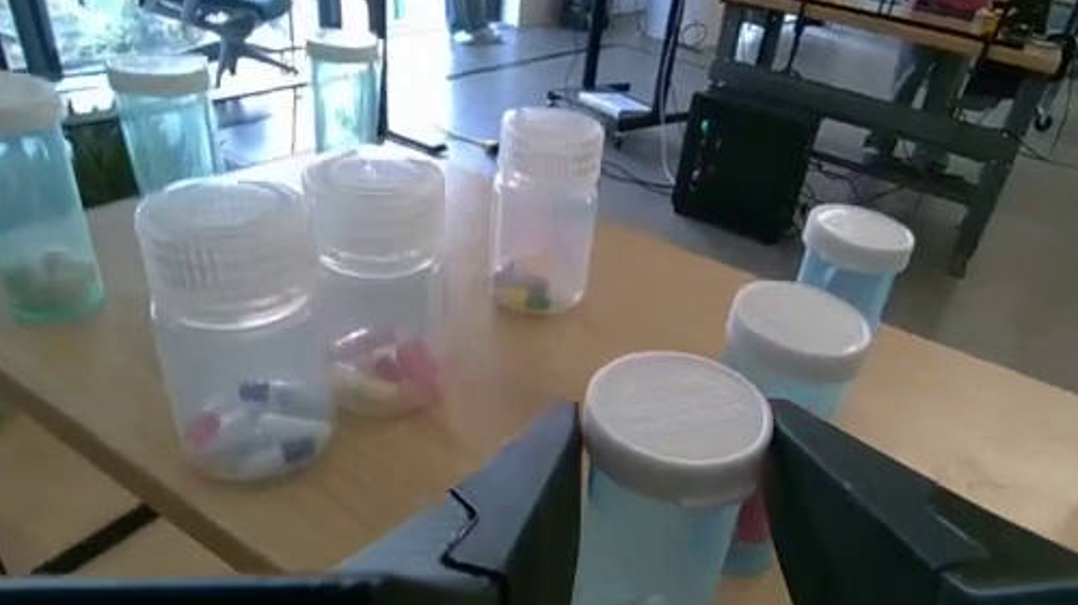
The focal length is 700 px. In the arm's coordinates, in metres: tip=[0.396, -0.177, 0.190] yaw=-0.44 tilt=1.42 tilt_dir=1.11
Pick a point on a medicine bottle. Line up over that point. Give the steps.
Medicine bottle: at (662, 485)
Going straight down, the gripper lands at: (681, 427)
Error right in the picture ≈ -0.004 m
Error up in the picture ≈ -0.016 m
Picture right, in the arm's axes = (cos(yaw), sin(yaw)) = (cos(-0.44), sin(-0.44)) = (0.905, -0.426)
Picture up, in the arm's axes = (-sin(yaw), cos(yaw)) = (0.426, 0.905)
Move = error right × picture right + error up × picture up = -0.004 × (0.905, -0.426) + (-0.016) × (0.426, 0.905) = (-0.010, -0.013) m
Goal = tip + move = (0.396, -0.177) + (-0.010, -0.013) = (0.386, -0.190) m
Distance to move = √((-0.010)² + (-0.013)²) = 0.016 m
Already lined up (within 0.02 m)? 0.016 < 0.02, so yes
